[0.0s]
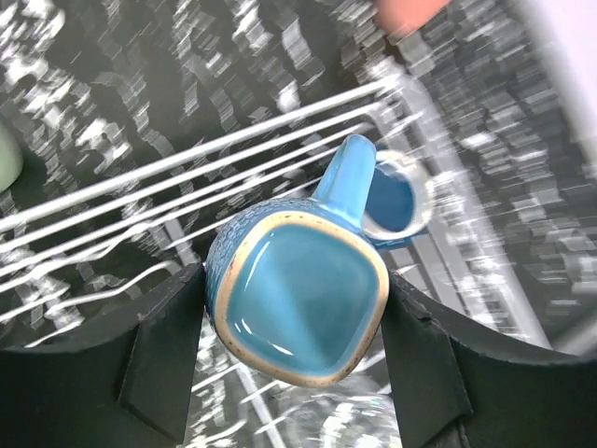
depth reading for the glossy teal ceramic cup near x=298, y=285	11.2cm
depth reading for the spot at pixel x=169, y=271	33.3cm
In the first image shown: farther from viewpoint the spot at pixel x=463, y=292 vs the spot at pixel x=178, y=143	the spot at pixel x=463, y=292
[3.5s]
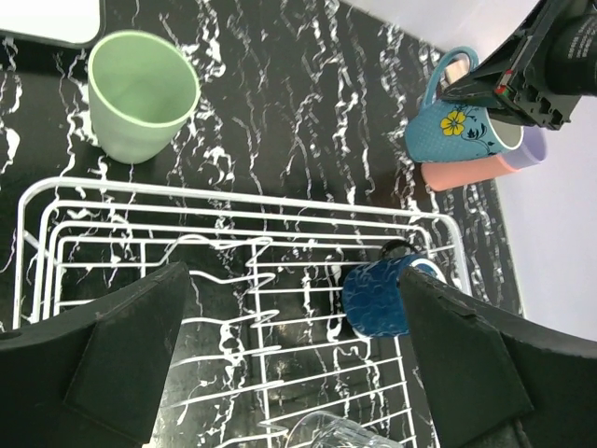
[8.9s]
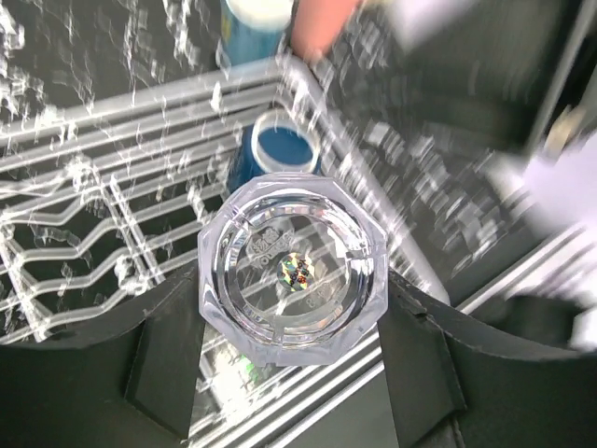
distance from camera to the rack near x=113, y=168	40.6cm
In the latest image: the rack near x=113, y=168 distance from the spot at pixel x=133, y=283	13.3cm
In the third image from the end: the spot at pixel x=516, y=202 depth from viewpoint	44.5cm
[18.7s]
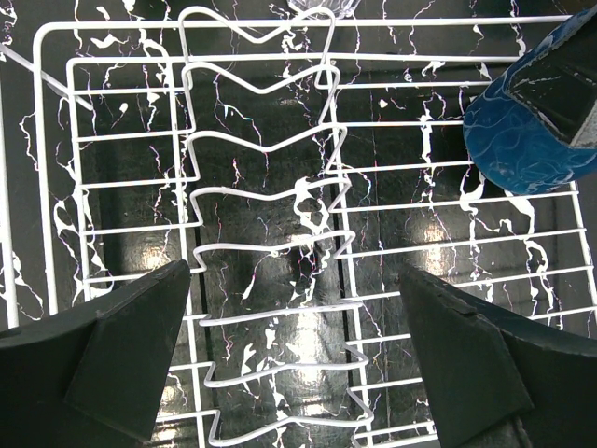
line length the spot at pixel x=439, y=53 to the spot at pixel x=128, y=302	29.0cm
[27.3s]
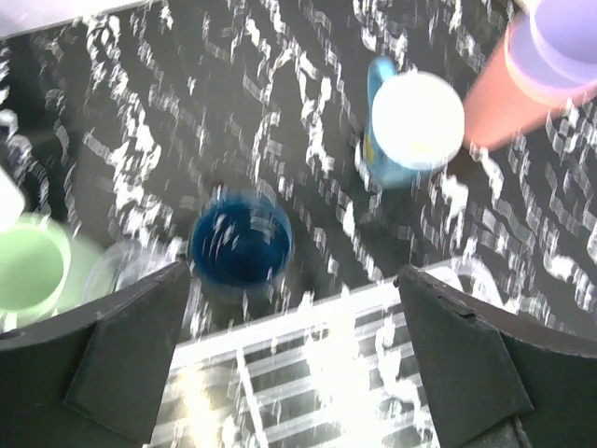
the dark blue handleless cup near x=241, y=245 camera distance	38.8cm
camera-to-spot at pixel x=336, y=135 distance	41.9cm
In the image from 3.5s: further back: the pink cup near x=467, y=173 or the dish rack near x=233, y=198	the pink cup
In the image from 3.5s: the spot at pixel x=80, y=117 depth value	33.6cm
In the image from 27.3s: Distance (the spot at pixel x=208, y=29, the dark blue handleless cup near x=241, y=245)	27.3cm
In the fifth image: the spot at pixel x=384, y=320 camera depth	37.8cm
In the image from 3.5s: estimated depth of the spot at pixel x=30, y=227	29.5cm
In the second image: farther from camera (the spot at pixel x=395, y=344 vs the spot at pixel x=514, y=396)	the spot at pixel x=395, y=344
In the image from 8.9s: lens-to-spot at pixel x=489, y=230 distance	56.7cm
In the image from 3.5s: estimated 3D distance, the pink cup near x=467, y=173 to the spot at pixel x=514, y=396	51.7cm
